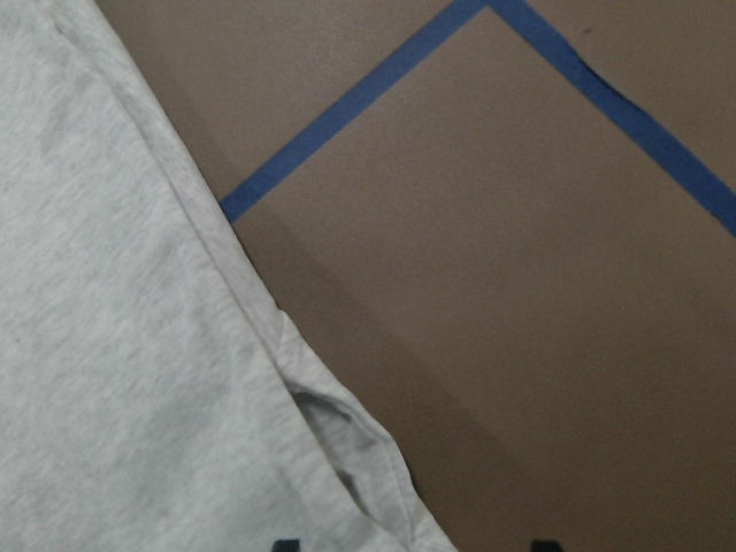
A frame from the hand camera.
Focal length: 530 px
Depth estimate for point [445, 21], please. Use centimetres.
19.5 cm from the camera.
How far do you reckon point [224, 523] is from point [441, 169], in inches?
roughly 5.5 in
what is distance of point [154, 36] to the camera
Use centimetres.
22.1 cm, roughly.
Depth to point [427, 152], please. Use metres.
I'd estimate 0.188 m.
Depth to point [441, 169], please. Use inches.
The camera is 7.3 in from point [441, 169].
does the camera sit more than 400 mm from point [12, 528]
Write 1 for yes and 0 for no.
0
